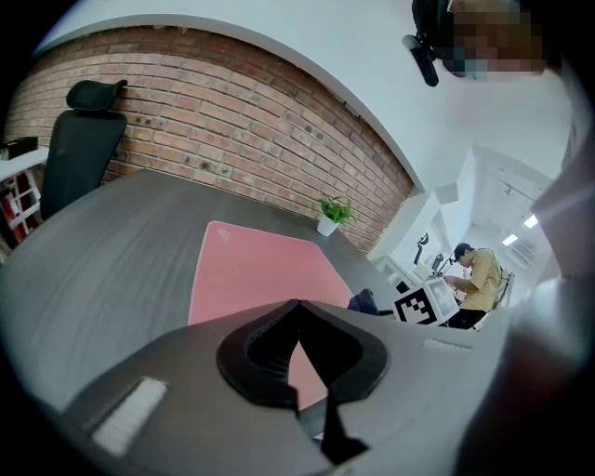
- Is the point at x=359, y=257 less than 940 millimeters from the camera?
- yes
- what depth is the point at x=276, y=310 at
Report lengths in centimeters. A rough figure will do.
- It's 9 centimeters away.
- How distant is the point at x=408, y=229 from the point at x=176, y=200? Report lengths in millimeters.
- Straight line: 1586 millimeters.
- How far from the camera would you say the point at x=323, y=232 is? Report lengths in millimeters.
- Roughly 730 millimeters from the viewpoint.
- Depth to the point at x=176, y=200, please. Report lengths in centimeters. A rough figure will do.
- 37 centimeters.
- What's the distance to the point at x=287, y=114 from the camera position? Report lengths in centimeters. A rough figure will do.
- That's 54 centimeters.
